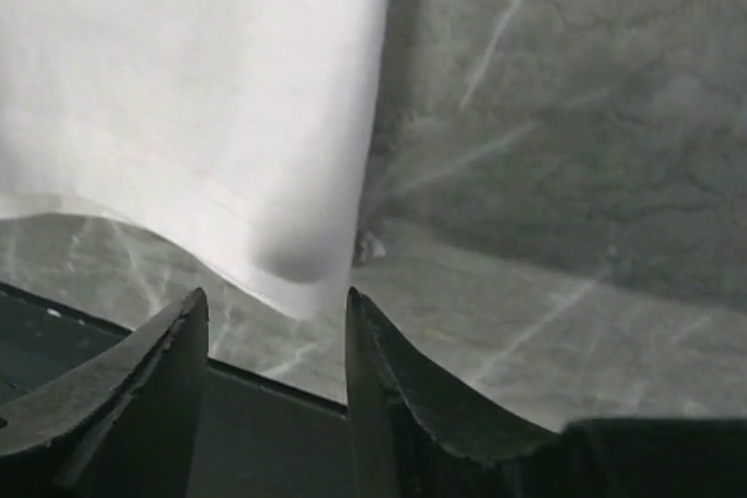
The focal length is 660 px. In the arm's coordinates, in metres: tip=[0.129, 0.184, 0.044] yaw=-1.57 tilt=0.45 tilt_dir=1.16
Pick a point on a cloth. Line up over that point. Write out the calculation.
Cloth: at (121, 24)
Going straight down, the gripper lands at: (296, 274)
Offset right in the picture: about -0.052 m
Offset up in the picture: about 0.047 m
Picture right, in the arm's axes = (cos(yaw), sin(yaw)) = (cos(-1.57), sin(-1.57)) = (0.001, -1.000)
Picture up, in the arm's axes = (-sin(yaw), cos(yaw)) = (1.000, 0.001)
Move = offset right * picture right + offset up * picture up = -0.052 * (0.001, -1.000) + 0.047 * (1.000, 0.001) = (0.047, 0.052) m
Target = tip + move = (0.129, 0.184) + (0.047, 0.052) = (0.176, 0.236) m
Distance to move = sqrt(0.047^2 + 0.052^2) = 0.070 m
Lined up to begin with (within 0.02 m)? 0.070 >= 0.02, so no
